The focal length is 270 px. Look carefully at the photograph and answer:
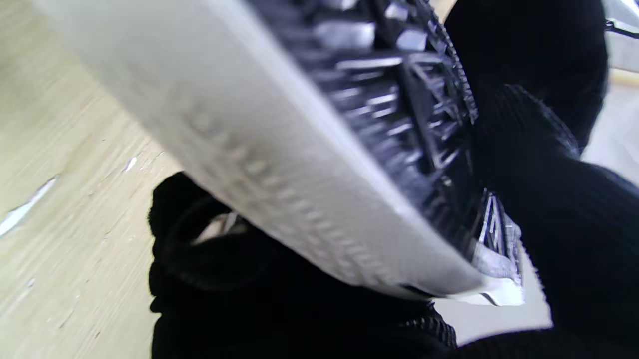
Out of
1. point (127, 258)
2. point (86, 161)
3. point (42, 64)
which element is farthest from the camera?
point (127, 258)

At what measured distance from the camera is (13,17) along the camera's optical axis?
11.0cm

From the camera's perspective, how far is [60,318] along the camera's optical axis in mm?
172

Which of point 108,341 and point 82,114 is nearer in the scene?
point 82,114

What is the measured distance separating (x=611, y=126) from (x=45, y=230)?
3.479ft

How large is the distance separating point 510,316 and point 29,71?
25.81 inches

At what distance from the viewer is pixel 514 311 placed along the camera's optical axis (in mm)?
483

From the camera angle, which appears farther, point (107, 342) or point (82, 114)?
point (107, 342)

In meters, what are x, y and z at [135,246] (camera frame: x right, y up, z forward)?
(-0.157, -0.057, 0.222)

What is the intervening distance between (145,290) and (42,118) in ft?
0.609

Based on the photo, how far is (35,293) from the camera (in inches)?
5.97

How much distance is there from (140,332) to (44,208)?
183mm

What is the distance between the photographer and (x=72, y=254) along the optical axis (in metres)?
0.168

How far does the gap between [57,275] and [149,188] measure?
8.0 centimetres

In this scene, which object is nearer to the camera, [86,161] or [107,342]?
[86,161]

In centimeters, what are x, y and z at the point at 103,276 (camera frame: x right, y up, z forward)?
(-16.4, -7.3, 19.8)

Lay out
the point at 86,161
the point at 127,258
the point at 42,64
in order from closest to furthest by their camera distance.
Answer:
the point at 42,64 < the point at 86,161 < the point at 127,258

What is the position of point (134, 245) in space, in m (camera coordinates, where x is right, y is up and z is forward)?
(-0.157, -0.056, 0.221)

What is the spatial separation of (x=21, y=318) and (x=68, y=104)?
0.122 metres

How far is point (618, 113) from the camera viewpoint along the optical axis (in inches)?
28.18

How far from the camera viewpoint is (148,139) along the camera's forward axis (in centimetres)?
20.5

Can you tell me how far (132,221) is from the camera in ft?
0.693

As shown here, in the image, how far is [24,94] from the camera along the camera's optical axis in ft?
0.397
